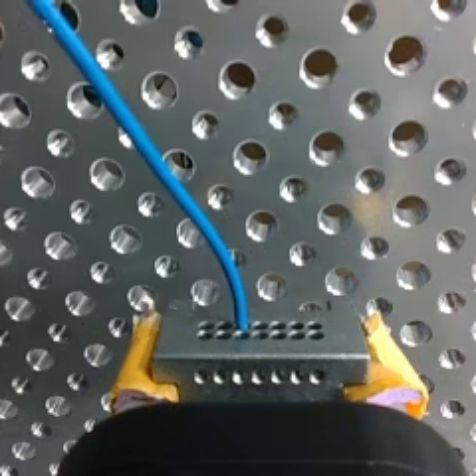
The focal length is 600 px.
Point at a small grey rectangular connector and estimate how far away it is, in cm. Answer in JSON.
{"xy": [290, 361], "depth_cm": 11.2}
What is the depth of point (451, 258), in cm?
16.5
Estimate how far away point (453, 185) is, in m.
0.155
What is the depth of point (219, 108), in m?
0.151
